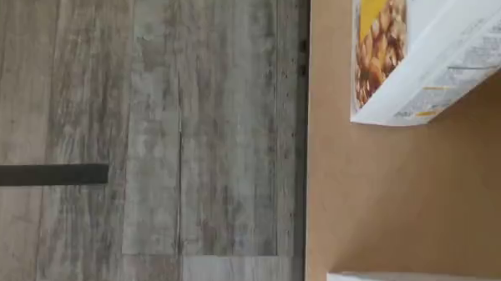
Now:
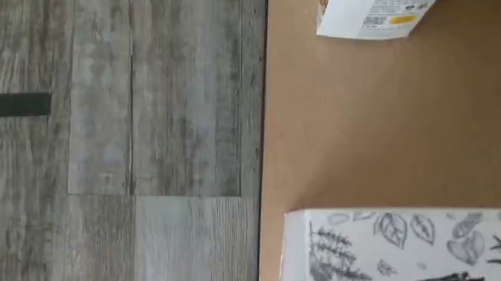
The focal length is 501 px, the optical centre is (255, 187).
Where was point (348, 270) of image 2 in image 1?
out of view
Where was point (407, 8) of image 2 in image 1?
[432, 107]
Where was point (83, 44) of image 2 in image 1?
[137, 122]
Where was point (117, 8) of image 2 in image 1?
[168, 91]
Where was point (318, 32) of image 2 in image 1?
[352, 120]
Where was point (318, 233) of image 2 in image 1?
out of view
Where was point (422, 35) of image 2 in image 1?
[438, 122]
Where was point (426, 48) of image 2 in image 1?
[442, 133]
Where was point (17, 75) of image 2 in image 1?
[77, 148]
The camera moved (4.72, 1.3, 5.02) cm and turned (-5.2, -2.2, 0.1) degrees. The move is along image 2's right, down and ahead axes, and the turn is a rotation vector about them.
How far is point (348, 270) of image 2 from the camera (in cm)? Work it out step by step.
In image 1: out of view, so can't triangulate
Estimated depth ≈ 13.5 cm
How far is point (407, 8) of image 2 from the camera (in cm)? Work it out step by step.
In image 1: (432, 107)
Lens distortion: small
Corrected for the turn = (432, 107) rotated by (5.2, 2.2, -0.1) degrees = (457, 58)
Parallax in x = 457 − 407 = 50 px
Pixels from centre = 457 − 255 = 202 px
Depth = (focal length × move right − pixels from centre × move ahead) ÷ parallax = (501 × 4.72 − 202 × 5.02) ÷ 50 = (2364.72 − 1014.04) ÷ 50 = 1350.68 ÷ 50 = 27.0 cm
